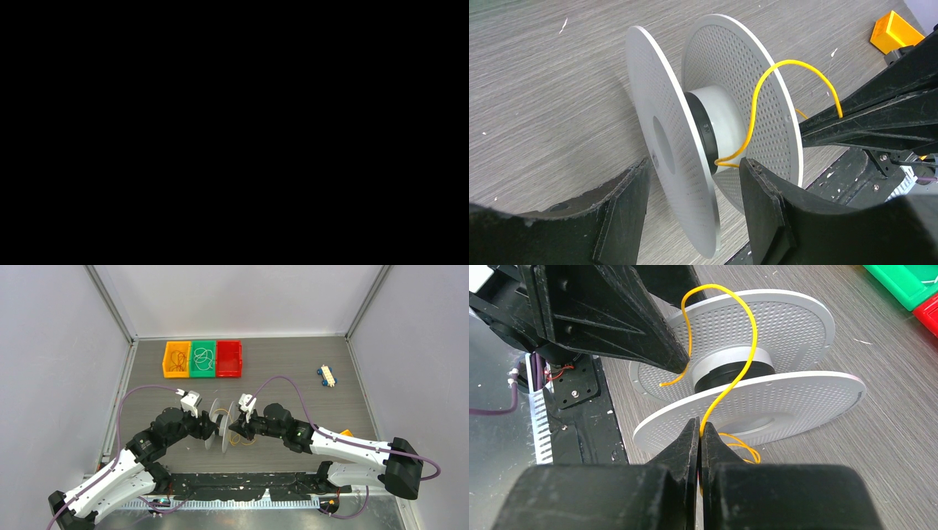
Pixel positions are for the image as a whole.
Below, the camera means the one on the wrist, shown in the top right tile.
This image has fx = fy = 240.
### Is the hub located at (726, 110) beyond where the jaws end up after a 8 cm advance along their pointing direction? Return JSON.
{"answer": false}

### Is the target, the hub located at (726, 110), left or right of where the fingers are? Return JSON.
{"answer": "right"}

